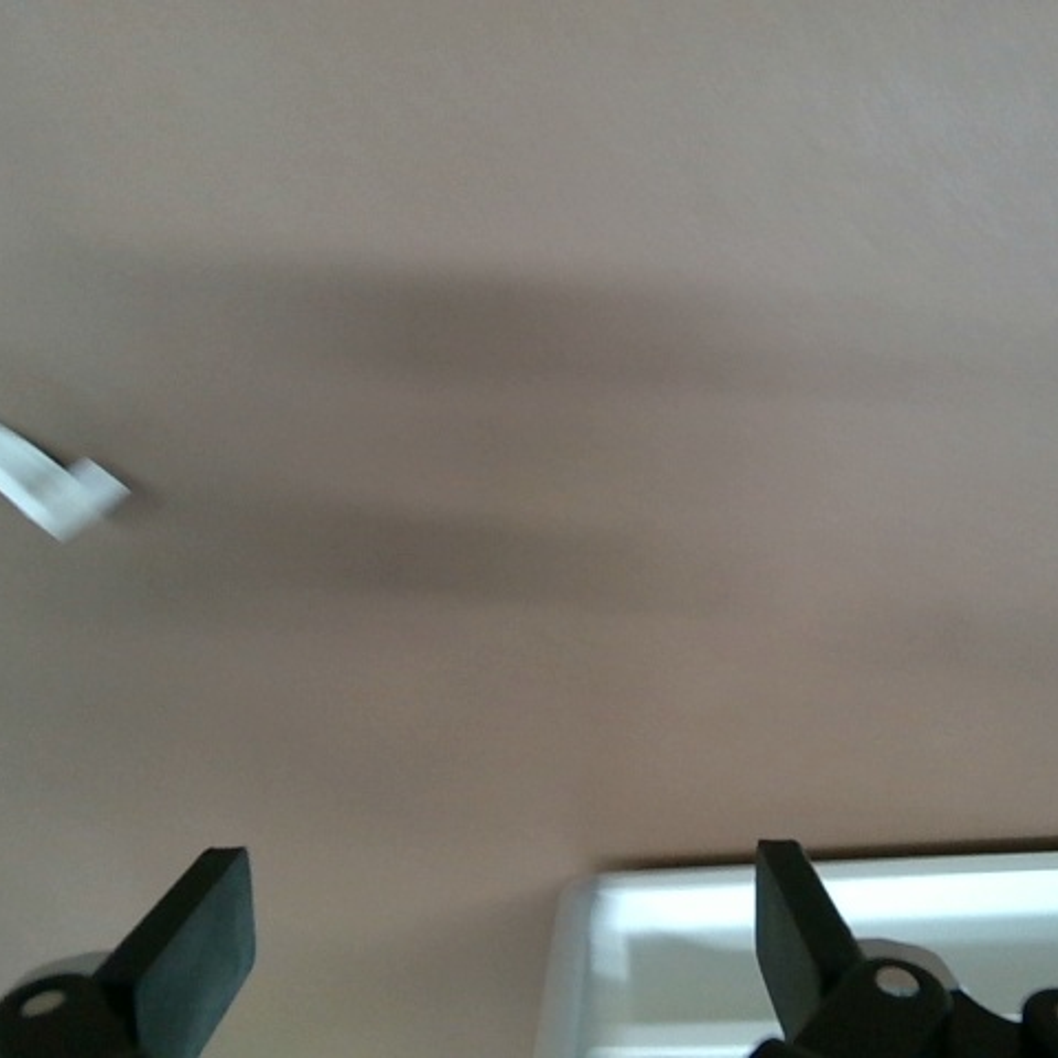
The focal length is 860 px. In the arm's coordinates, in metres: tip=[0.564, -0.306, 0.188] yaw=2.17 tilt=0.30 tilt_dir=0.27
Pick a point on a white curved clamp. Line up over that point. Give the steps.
White curved clamp: at (62, 497)
Going straight down, the gripper lands at: (582, 519)
Gap right in the picture ≈ -0.214 m
Gap up in the picture ≈ 0.009 m
Picture right, in the arm's axes = (cos(yaw), sin(yaw)) = (cos(2.17), sin(2.17)) = (-0.564, 0.826)
Picture up, in the arm's axes = (-sin(yaw), cos(yaw)) = (-0.826, -0.564)
Move = gap right × picture right + gap up × picture up = -0.214 × (-0.564, 0.826) + 0.009 × (-0.826, -0.564) = (0.113, -0.182) m
Goal = tip + move = (0.564, -0.306) + (0.113, -0.182) = (0.677, -0.488) m
Distance to move = √(0.113² + (-0.182)²) = 0.214 m
Lined up to begin with (within 0.02 m)? 0.214 ≥ 0.02, so no
